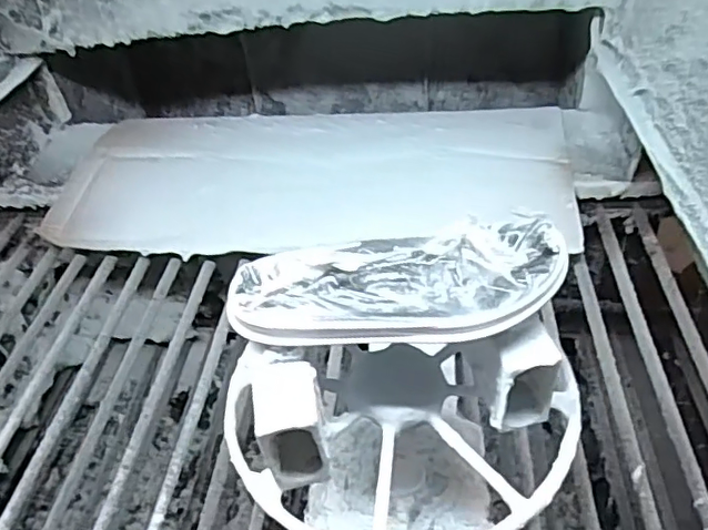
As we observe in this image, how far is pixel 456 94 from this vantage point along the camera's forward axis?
183.2 cm

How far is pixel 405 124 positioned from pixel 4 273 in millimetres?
875

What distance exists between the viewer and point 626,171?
1.155 metres

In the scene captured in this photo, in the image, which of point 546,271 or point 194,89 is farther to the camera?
point 194,89

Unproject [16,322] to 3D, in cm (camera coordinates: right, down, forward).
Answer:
(-67.1, 11.3, 123.6)

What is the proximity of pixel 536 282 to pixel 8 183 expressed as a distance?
129.8 centimetres

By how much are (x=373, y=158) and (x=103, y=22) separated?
2.196ft

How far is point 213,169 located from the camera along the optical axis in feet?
4.178

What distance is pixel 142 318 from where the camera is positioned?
3.573ft

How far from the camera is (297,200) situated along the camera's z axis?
113.9cm

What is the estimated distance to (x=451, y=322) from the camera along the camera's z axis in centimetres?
40.1

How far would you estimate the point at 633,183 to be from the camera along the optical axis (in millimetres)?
1141

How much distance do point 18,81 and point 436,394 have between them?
131.9 centimetres

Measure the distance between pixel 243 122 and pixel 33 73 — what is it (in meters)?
0.499

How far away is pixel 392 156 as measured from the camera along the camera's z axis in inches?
46.91

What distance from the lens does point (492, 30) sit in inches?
68.17

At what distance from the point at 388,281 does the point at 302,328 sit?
7.0 cm

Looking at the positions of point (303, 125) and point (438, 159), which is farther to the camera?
point (303, 125)

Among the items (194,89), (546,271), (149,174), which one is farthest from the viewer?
(194,89)

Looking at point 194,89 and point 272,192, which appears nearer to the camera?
point 272,192

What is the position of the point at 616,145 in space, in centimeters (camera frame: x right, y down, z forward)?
(50.9, -23.1, 120.7)

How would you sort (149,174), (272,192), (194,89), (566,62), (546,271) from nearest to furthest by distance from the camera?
(546,271) < (272,192) < (149,174) < (566,62) < (194,89)

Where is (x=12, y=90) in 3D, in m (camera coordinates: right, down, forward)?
(-0.762, -0.390, 1.391)
